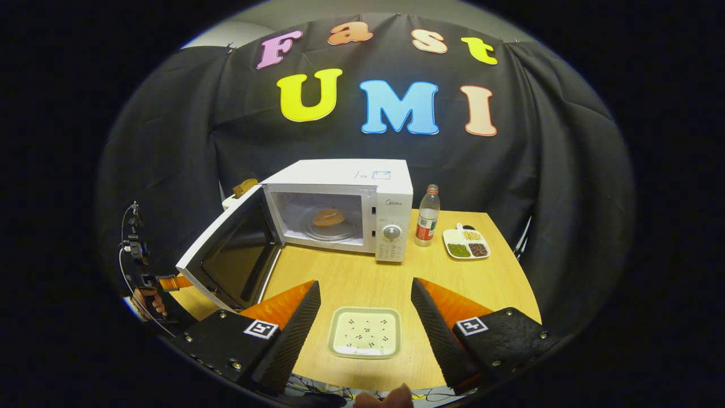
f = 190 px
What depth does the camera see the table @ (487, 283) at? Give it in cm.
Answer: 36.9 cm
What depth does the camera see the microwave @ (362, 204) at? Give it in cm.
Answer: 43.5 cm
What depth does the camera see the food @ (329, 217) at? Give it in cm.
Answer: 60.7 cm
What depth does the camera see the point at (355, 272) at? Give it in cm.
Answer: 46.6 cm
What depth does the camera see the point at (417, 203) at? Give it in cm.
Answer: 81.7 cm
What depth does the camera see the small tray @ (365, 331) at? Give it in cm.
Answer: 29.7 cm
